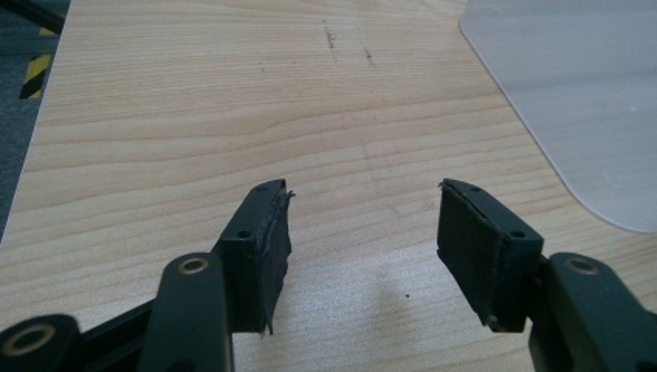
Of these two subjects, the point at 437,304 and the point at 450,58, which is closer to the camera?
the point at 437,304

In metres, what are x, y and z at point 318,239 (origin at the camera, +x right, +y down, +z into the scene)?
(-0.005, 0.025, 0.157)

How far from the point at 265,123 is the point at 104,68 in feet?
0.351

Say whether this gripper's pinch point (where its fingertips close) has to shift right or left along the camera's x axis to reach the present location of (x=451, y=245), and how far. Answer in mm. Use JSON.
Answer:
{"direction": "right", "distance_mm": 27}

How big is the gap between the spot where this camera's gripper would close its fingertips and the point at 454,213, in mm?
32

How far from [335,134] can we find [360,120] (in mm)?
19

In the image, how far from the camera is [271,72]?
0.215m

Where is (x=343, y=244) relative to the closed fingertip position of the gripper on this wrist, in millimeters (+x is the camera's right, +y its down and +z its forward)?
(-3, 20, 44)

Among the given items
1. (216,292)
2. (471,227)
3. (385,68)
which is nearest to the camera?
(216,292)

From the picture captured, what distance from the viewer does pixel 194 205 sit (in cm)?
16.0

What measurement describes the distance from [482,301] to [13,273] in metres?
0.175

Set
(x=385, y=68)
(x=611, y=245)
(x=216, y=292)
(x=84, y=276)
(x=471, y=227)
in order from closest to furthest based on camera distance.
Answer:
(x=216, y=292), (x=471, y=227), (x=84, y=276), (x=611, y=245), (x=385, y=68)

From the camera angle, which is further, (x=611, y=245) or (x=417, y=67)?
(x=417, y=67)

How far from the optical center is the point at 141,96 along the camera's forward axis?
0.194 meters

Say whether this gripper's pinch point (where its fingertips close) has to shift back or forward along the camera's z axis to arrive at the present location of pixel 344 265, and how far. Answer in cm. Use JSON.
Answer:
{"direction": "forward", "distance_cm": 3.8}

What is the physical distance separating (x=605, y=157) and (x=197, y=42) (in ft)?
0.877

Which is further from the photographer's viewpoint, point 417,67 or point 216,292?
point 417,67

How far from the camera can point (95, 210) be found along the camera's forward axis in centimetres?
15.4

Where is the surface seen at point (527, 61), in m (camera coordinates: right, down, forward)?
(0.146, -0.092, 0.245)

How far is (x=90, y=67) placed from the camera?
0.664 ft

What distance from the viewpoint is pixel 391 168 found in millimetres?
183

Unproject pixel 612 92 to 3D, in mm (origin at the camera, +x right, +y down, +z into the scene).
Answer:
(200, -66, 235)

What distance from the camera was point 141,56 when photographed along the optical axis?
8.33 inches

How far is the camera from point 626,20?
28.4cm

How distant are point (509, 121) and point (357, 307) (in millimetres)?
154

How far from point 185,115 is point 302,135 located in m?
0.068

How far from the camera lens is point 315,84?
0.213 m
